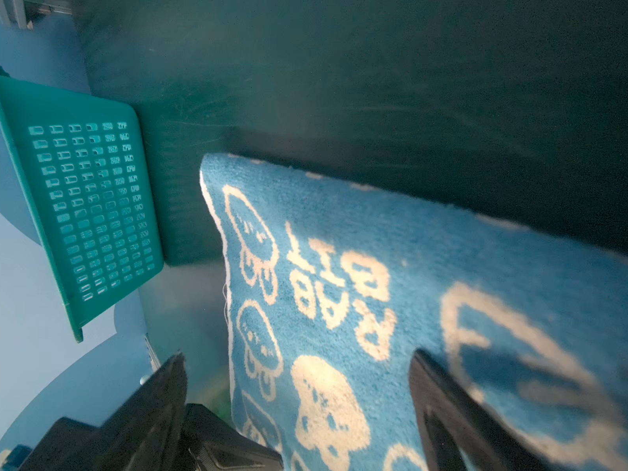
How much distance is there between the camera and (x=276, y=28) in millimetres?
107

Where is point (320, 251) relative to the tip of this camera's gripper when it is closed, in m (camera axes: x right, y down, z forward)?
(0.012, -0.040, 0.014)

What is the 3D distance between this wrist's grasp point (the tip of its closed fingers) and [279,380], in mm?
77

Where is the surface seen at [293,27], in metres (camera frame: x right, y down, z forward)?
(-0.009, -0.078, 0.101)

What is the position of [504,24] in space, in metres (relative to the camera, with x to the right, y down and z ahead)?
(0.043, -0.045, 0.062)

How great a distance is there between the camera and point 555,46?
0.058 metres

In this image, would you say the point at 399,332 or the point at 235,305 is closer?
the point at 399,332

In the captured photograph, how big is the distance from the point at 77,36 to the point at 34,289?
0.474 metres

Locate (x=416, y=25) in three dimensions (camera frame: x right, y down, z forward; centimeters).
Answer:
(2.8, -5.5, 7.4)

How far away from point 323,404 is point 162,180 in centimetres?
24.5

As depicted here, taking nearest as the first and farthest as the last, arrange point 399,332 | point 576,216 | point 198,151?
point 576,216
point 399,332
point 198,151

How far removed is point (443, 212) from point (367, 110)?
0.040 m

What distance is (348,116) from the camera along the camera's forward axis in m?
0.096

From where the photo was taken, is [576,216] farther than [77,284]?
No

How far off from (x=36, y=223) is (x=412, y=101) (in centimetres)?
28.8

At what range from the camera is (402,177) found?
8.8cm

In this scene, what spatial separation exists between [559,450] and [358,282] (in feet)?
0.201

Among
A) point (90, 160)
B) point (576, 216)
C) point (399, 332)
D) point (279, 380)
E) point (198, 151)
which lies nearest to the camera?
point (576, 216)

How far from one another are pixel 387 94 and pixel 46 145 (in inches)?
10.68

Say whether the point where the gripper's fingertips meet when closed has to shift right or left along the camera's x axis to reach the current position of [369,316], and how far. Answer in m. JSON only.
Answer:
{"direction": "right", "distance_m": 0.030}

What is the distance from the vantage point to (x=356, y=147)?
0.317 feet

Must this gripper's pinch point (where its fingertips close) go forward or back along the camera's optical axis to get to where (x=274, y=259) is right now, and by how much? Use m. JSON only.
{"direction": "forward", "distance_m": 0.038}

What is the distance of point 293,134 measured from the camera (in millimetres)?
117

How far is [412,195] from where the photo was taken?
3.45 inches

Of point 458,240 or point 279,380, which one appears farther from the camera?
point 279,380

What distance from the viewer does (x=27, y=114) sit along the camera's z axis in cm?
18.1

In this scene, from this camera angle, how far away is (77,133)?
0.697ft
